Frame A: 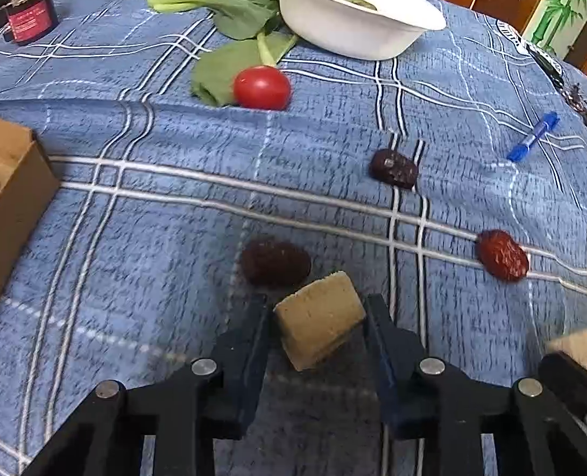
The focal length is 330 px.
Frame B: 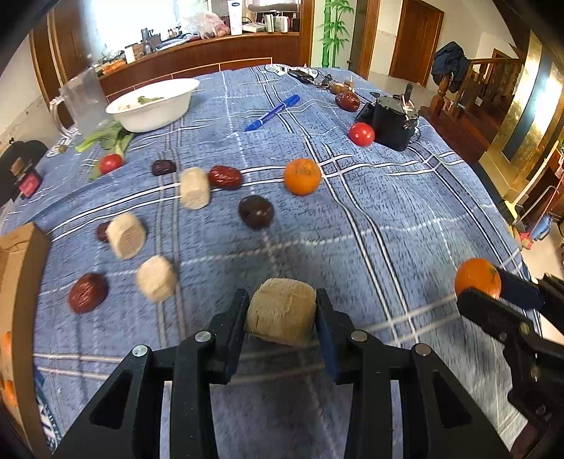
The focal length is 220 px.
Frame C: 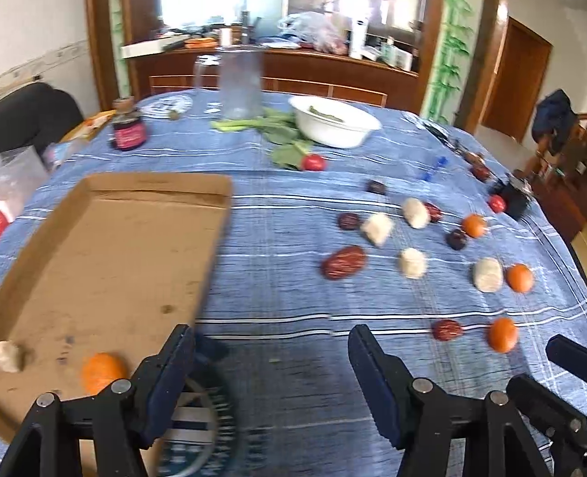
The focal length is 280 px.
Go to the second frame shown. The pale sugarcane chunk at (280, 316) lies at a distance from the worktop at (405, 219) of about 14.3 centimeters.
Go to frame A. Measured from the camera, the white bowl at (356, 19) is 18.3 centimeters away.
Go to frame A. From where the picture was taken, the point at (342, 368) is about 12.4 centimeters away.
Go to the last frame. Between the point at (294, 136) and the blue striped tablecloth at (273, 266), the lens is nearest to the blue striped tablecloth at (273, 266).
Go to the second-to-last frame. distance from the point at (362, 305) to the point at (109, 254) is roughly 21.0 centimeters
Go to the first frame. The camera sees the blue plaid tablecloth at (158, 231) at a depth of 14.2 centimeters.
